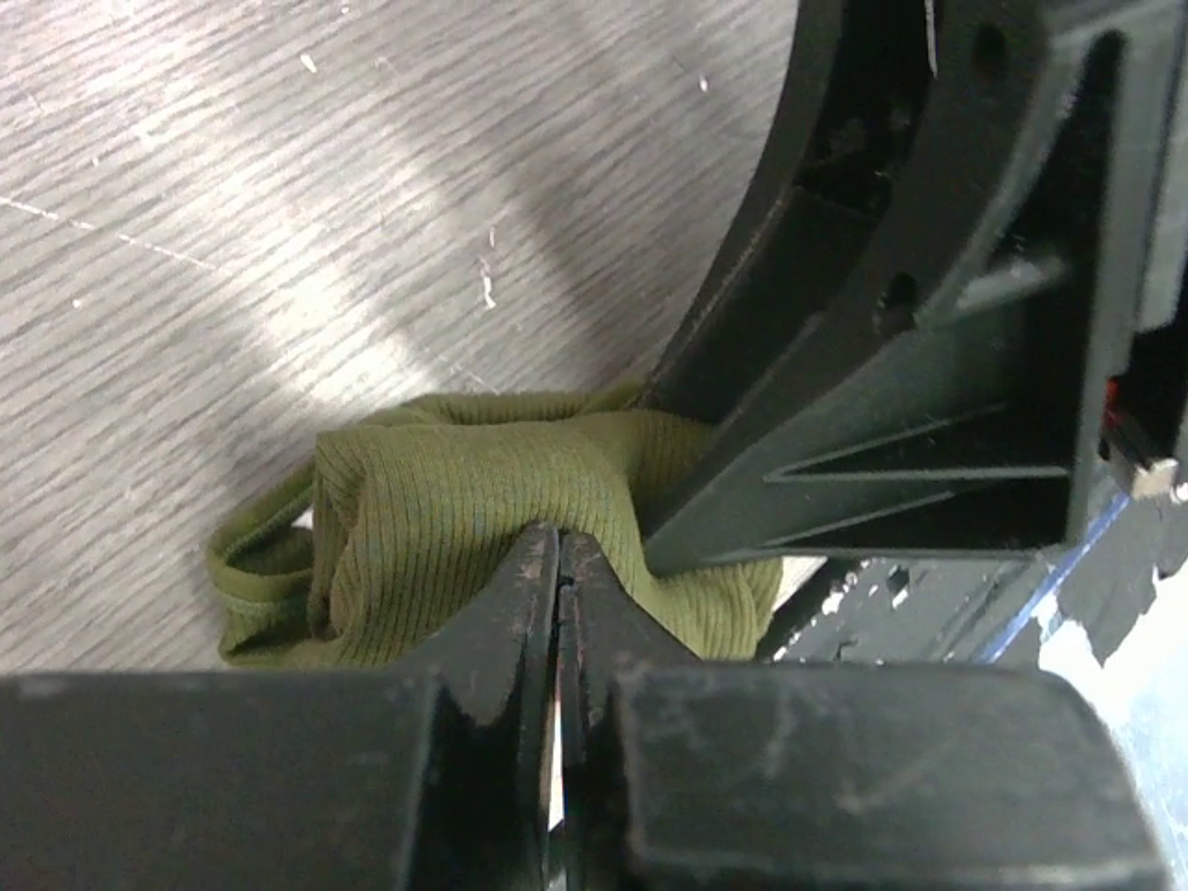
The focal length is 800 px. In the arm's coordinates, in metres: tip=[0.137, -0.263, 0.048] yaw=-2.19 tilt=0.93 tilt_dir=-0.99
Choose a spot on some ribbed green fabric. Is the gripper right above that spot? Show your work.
Ribbed green fabric: at (422, 487)
Going straight down, the gripper lands at: (487, 525)
Error right in the picture ≈ -0.026 m
Error up in the picture ≈ 0.012 m
Picture right, in the arm's axes = (cos(yaw), sin(yaw)) = (cos(-2.19), sin(-2.19)) = (-0.580, -0.814)
Picture up, in the arm's axes = (-sin(yaw), cos(yaw)) = (0.814, -0.580)
Move = error right * picture right + error up * picture up = -0.026 * (-0.580, -0.814) + 0.012 * (0.814, -0.580) = (0.025, 0.014) m
Goal = tip + move = (0.137, -0.263) + (0.025, 0.014) = (0.162, -0.249) m
Length of the move = sqrt(0.025^2 + 0.014^2) = 0.029 m
Lined up (within 0.02 m)? 0.029 >= 0.02, so no
